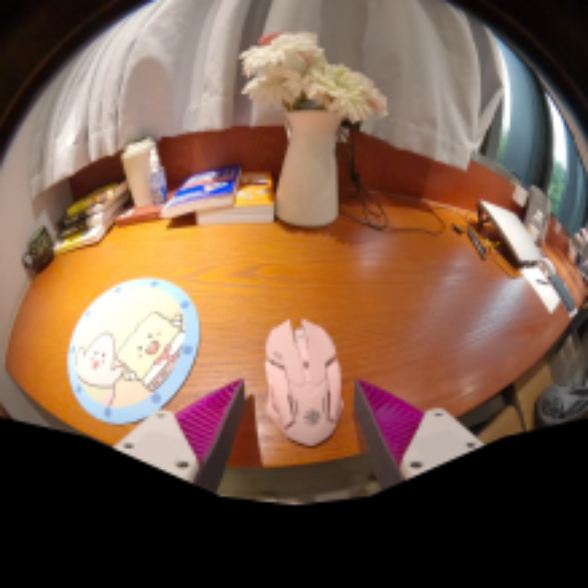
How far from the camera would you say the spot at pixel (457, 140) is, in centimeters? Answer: 37.4 cm.
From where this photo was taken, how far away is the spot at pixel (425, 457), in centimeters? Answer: It's 6.1 cm away.
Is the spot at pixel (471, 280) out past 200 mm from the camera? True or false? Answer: true
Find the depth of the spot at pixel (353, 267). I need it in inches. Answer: Roughly 13.9 in from the viewpoint.
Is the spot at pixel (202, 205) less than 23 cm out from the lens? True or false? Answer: false
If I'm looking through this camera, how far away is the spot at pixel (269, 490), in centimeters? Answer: The spot at pixel (269, 490) sits about 66.0 cm away.
